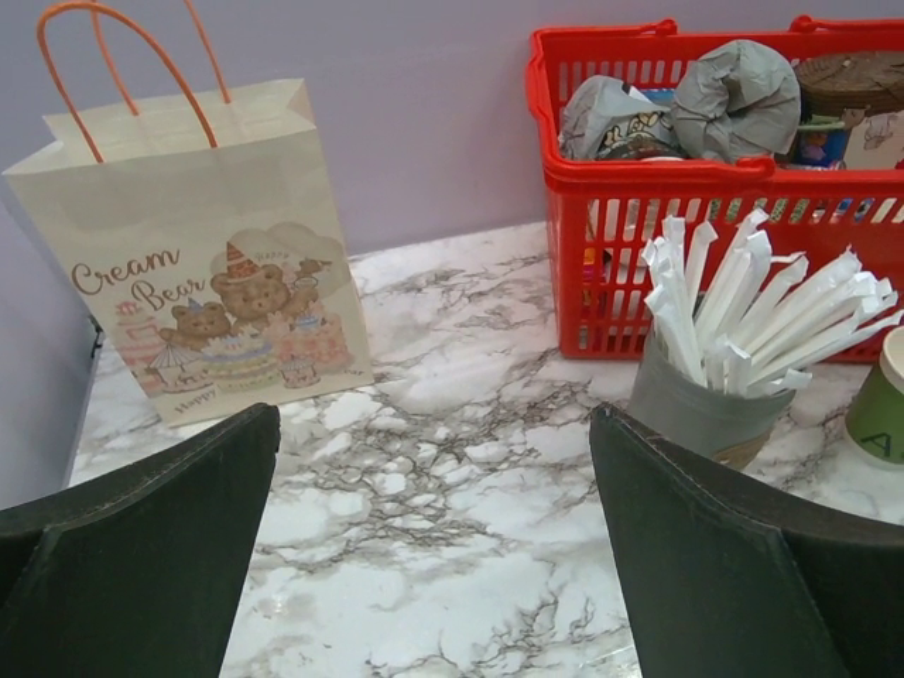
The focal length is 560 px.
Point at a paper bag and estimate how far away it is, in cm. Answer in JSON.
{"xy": [202, 253], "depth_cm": 43.1}
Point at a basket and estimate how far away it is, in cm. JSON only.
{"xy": [608, 205], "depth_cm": 42.8}
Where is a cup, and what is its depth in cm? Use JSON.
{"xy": [723, 427], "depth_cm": 38.2}
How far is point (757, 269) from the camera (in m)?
0.347
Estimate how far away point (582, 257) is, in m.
0.474
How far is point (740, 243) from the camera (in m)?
0.400
